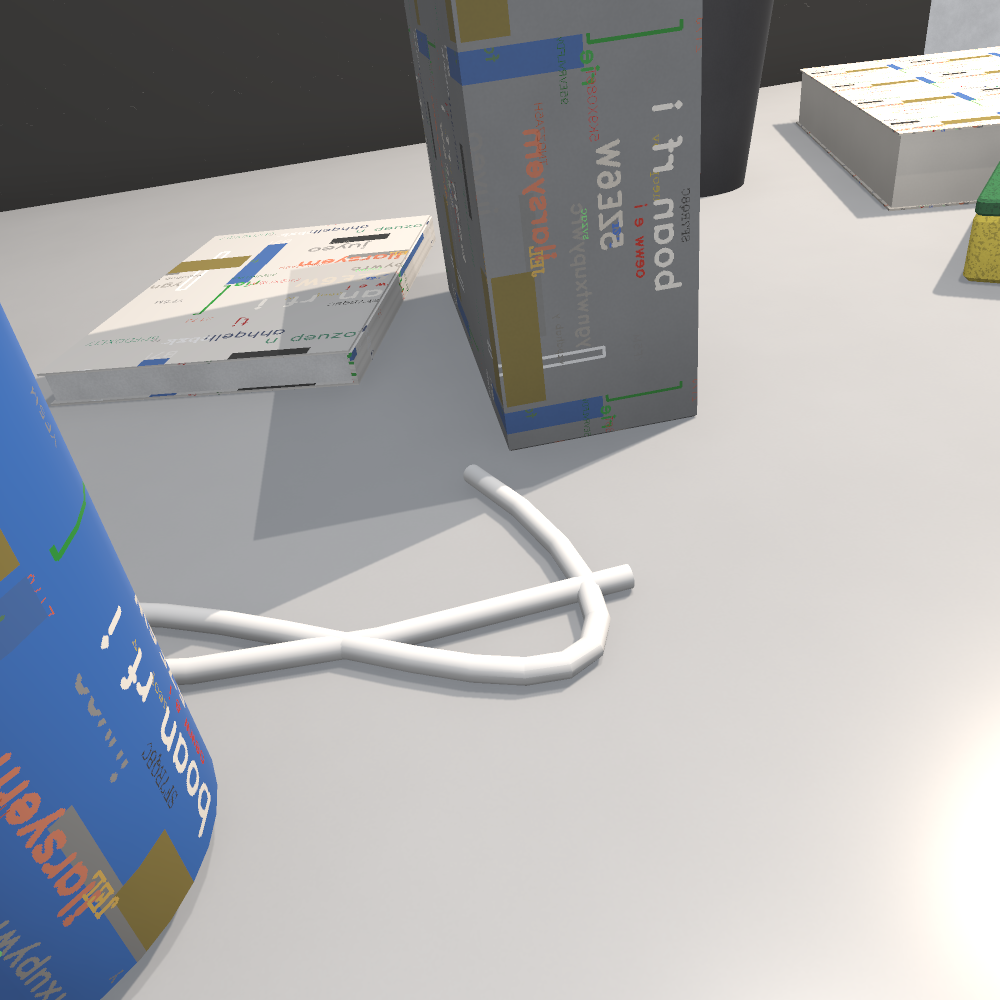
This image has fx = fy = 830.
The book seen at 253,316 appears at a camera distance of 346 millimeters.
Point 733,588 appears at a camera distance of 190 millimeters.
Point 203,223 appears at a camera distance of 565 millimeters.
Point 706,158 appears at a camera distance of 457 millimeters.
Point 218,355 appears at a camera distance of 313 millimeters.
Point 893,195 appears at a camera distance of 406 millimeters.
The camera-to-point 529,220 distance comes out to 218 millimeters.
